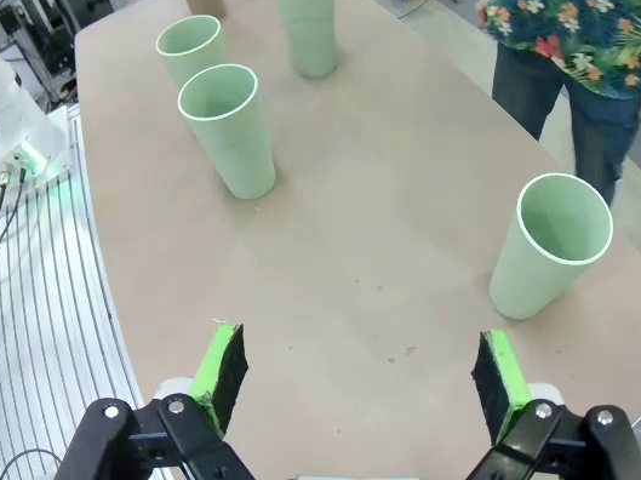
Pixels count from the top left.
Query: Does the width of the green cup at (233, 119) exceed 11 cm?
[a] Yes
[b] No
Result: [b] No
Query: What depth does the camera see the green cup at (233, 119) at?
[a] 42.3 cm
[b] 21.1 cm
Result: [a] 42.3 cm
